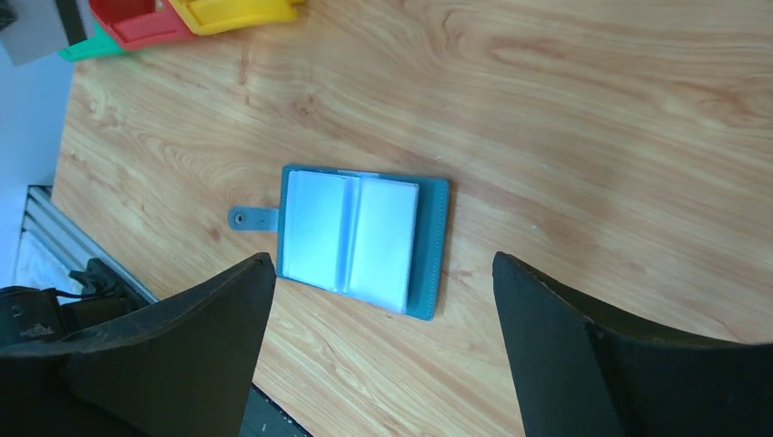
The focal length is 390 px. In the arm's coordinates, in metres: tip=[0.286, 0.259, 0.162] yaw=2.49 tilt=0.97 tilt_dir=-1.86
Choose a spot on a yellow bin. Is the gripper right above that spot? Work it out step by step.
Yellow bin: at (211, 17)
Where the gripper would land: (471, 241)
Error right in the image: about -0.218 m
Error up in the image: about 0.197 m
Image right, in the arm's axes = (cos(yaw), sin(yaw)) = (cos(2.49), sin(2.49)) = (-0.795, 0.606)
Image up, in the arm's axes = (-sin(yaw), cos(yaw)) = (-0.606, -0.795)
Move = error right * image right + error up * image up = -0.218 * (-0.795, 0.606) + 0.197 * (-0.606, -0.795) = (0.054, -0.289) m
Goal = tip + move = (0.286, 0.259) + (0.054, -0.289) = (0.340, -0.030) m
Length of the move = sqrt(0.054^2 + (-0.289)^2) = 0.294 m
Lined up (within 0.02 m)? 0.294 >= 0.02, so no
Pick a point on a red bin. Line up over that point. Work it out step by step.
Red bin: at (140, 26)
Where the gripper would land: (471, 241)
Error right in the image: about -0.320 m
Error up in the image: about 0.213 m
Image right, in the arm's axes = (cos(yaw), sin(yaw)) = (cos(2.49), sin(2.49)) = (-0.795, 0.606)
Image up, in the arm's axes = (-sin(yaw), cos(yaw)) = (-0.606, -0.795)
Move = error right * image right + error up * image up = -0.320 * (-0.795, 0.606) + 0.213 * (-0.606, -0.795) = (0.125, -0.363) m
Goal = tip + move = (0.286, 0.259) + (0.125, -0.363) = (0.411, -0.104) m
Length of the move = sqrt(0.125^2 + (-0.363)^2) = 0.384 m
Lined up already (within 0.02 m)? 0.384 >= 0.02, so no
